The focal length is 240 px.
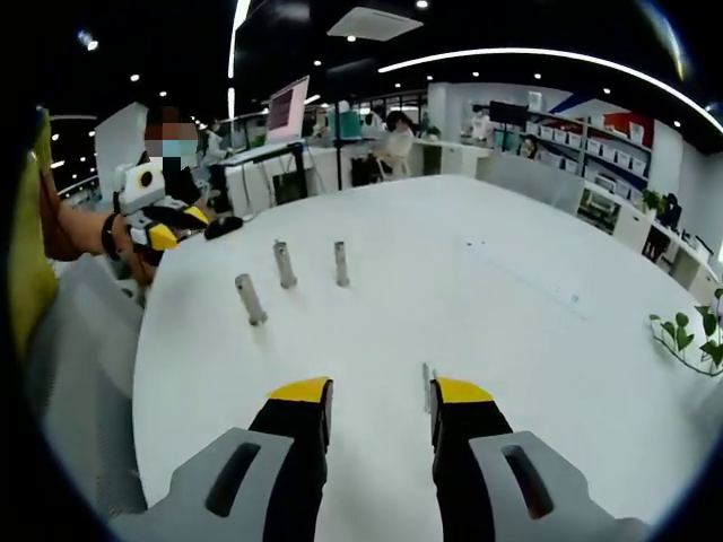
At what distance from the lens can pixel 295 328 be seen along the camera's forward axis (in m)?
0.26

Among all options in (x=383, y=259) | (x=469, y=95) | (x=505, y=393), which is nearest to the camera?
(x=505, y=393)

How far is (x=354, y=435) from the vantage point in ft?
0.53

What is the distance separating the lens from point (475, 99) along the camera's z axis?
4.04 m

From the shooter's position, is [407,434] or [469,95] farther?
[469,95]

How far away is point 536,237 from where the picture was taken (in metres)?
0.46

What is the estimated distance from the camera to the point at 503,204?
0.66 metres

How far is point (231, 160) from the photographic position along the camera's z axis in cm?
61.4

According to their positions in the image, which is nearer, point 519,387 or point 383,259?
point 519,387

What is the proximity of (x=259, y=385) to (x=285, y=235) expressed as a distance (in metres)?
0.34

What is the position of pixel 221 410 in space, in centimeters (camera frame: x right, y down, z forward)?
(-14.5, 12.9, 16.6)

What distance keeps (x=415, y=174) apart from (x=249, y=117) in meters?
3.93

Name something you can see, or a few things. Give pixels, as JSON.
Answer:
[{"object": "cotter pins", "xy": [426, 378]}]

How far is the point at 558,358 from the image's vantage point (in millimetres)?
203

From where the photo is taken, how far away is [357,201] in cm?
63.9

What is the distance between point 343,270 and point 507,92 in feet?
19.41

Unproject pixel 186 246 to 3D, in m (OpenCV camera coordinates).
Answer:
(-0.468, -0.071, 0.461)

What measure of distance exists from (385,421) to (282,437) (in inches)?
5.42
